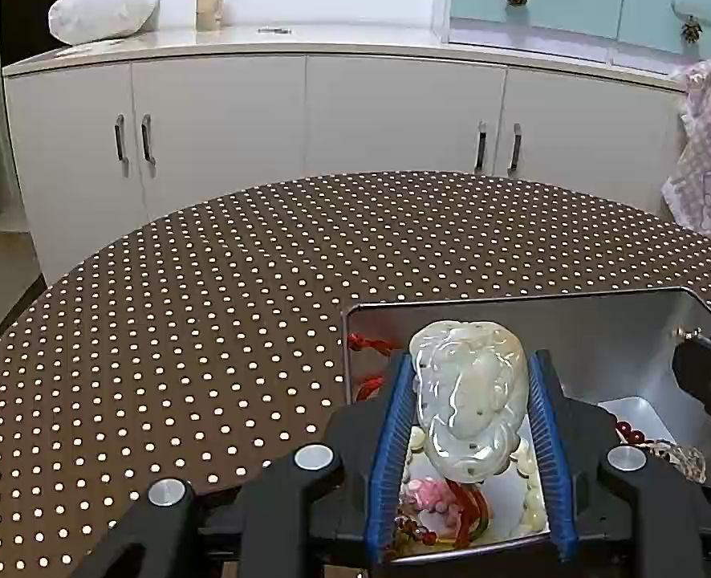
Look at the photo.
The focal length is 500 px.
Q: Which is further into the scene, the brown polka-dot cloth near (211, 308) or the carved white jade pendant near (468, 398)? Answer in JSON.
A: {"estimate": "brown polka-dot cloth"}
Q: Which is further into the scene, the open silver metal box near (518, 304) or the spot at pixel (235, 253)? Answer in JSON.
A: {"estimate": "spot at pixel (235, 253)"}
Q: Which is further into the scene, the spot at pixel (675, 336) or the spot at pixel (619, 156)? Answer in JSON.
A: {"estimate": "spot at pixel (619, 156)"}
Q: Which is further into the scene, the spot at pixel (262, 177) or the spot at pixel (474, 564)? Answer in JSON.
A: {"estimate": "spot at pixel (262, 177)"}
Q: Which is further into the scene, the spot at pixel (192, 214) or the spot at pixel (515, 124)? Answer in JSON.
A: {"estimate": "spot at pixel (515, 124)"}
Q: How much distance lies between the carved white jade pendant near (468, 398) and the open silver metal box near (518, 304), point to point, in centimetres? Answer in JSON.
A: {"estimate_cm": 7.1}
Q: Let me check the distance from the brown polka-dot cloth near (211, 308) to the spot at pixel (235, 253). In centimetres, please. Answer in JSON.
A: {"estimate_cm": 6.0}
